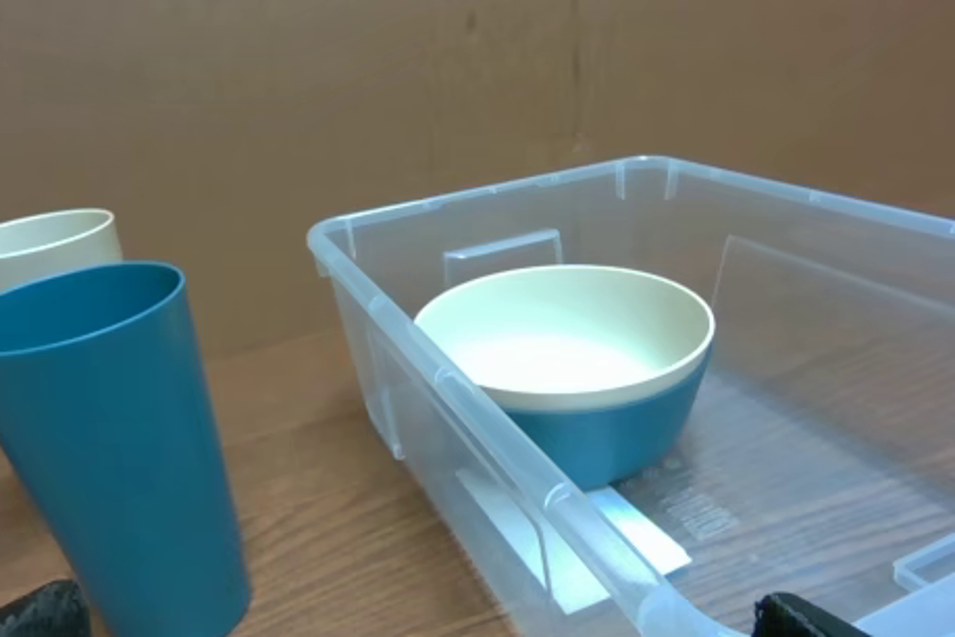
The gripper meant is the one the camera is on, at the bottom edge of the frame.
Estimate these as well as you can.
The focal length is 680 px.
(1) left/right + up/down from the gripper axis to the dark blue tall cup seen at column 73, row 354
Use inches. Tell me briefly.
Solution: Go 4.7 inches to the left and 0.9 inches down.
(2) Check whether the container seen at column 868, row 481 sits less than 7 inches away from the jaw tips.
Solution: No
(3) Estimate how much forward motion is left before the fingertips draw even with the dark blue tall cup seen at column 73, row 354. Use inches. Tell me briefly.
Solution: Looks like 5.5 inches.
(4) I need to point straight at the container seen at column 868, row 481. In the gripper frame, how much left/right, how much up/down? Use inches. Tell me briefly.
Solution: Shift 9.5 inches to the right and 5.5 inches down.
